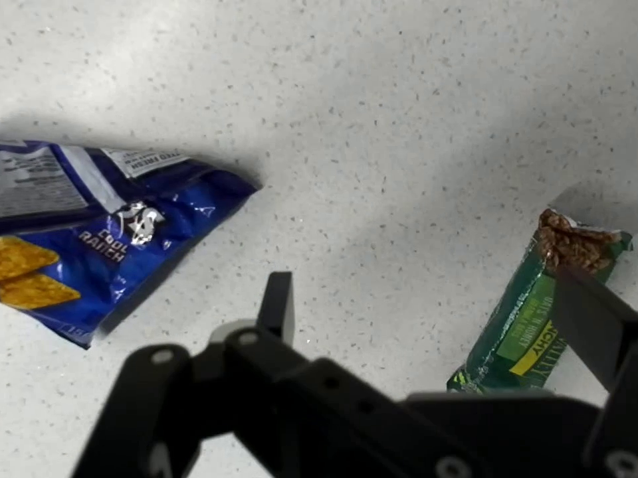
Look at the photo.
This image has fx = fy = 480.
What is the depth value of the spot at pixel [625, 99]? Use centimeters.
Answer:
24.4cm.
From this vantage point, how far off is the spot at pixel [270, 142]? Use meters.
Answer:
Depth: 0.254m.
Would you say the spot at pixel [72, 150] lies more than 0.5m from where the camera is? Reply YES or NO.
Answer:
NO
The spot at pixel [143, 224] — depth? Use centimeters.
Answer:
Looks like 24.5cm.
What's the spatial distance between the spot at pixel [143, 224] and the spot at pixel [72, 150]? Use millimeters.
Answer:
My estimate is 46mm.
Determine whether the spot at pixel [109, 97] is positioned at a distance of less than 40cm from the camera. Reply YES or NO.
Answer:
YES
